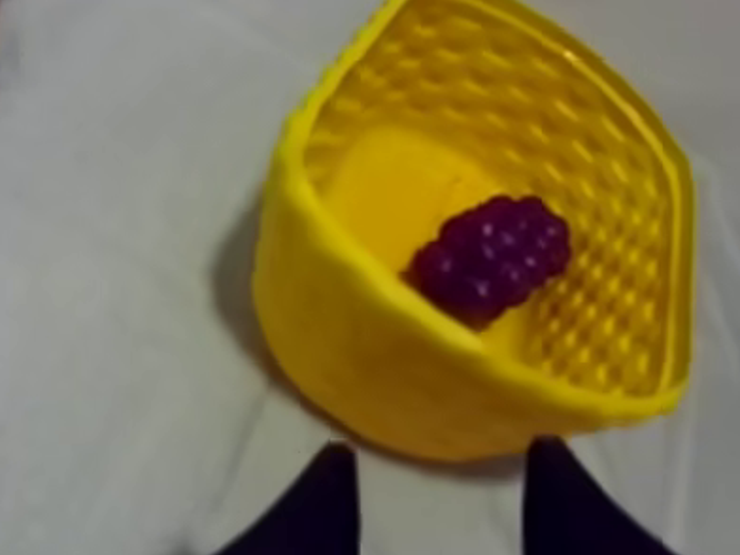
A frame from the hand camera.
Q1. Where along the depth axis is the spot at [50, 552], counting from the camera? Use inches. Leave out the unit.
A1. 9.1

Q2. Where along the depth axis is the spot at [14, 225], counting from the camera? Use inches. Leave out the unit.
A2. 11.4

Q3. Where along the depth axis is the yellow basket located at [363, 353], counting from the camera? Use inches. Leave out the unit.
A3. 9.9

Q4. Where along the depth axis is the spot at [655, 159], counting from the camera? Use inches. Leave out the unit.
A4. 14.5

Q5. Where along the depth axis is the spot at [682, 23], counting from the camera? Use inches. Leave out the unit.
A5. 20.5

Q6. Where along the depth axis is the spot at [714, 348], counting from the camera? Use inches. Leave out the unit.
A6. 17.8

